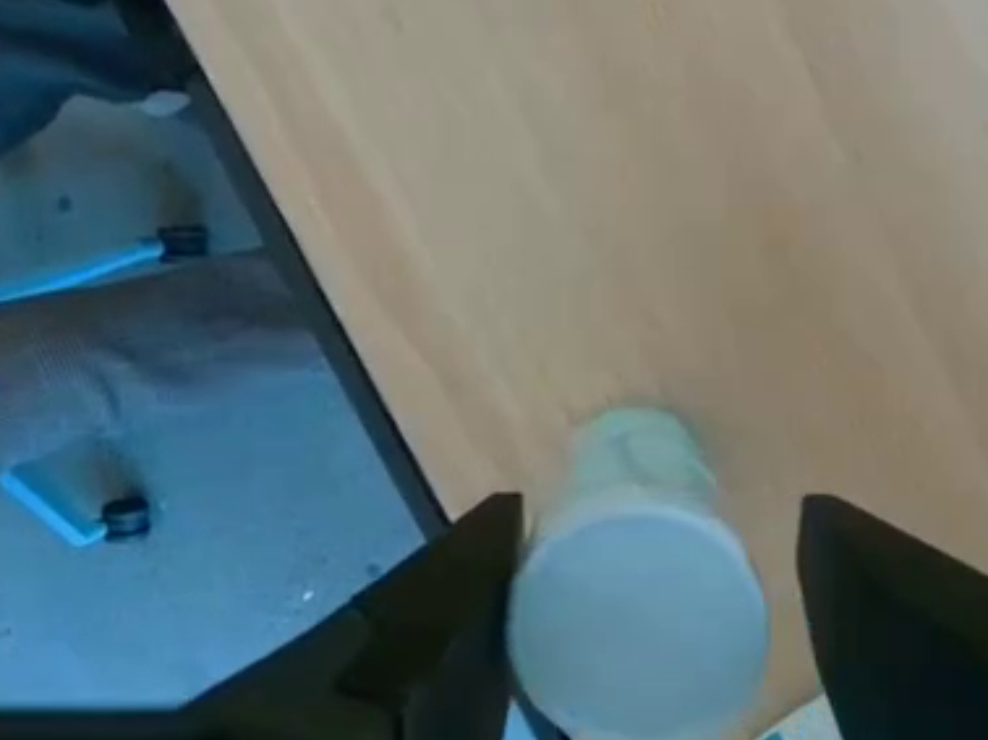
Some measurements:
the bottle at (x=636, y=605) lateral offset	7 mm left
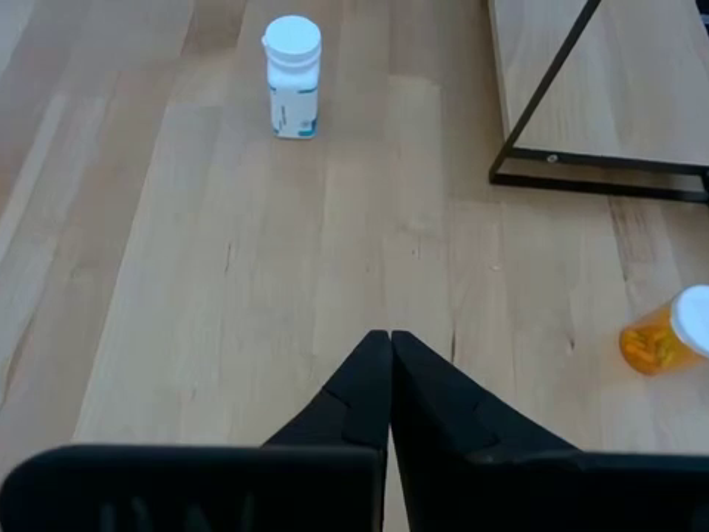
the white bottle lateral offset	49 mm left
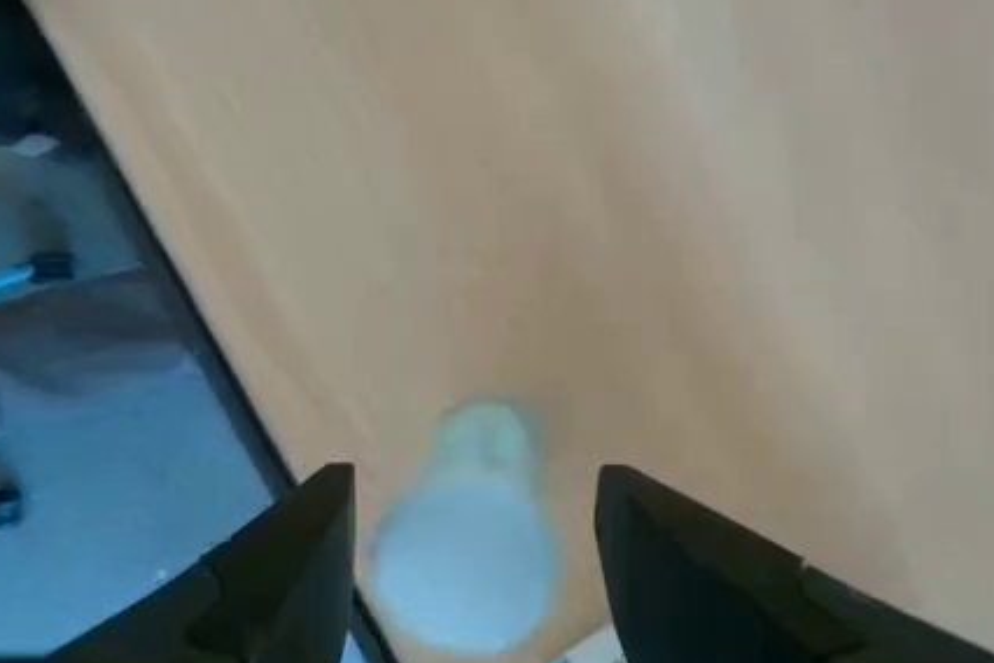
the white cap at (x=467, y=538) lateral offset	4 mm left
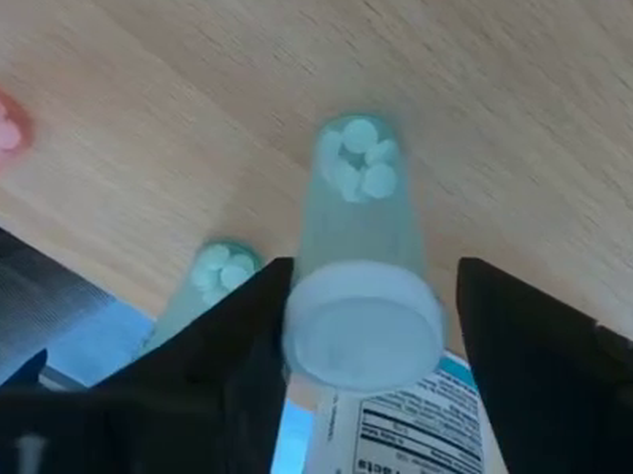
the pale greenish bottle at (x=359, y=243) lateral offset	7 mm left
